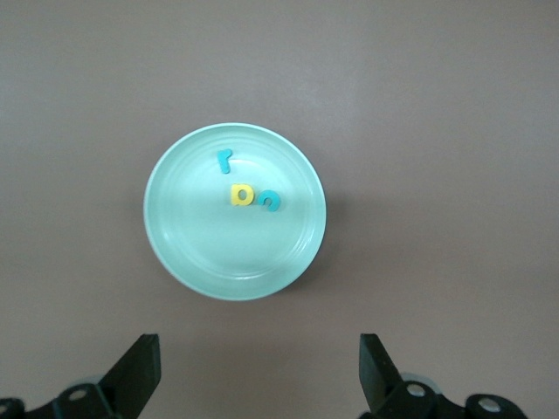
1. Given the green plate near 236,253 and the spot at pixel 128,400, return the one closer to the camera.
the spot at pixel 128,400
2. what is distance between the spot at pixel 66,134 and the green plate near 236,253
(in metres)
0.23 metres
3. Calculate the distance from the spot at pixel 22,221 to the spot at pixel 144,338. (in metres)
0.35 metres
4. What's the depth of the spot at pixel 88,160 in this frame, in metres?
0.38 metres
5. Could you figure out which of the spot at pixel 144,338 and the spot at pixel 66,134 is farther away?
the spot at pixel 66,134
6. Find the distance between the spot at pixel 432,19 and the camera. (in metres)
0.36 metres
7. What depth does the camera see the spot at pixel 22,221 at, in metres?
0.40 metres
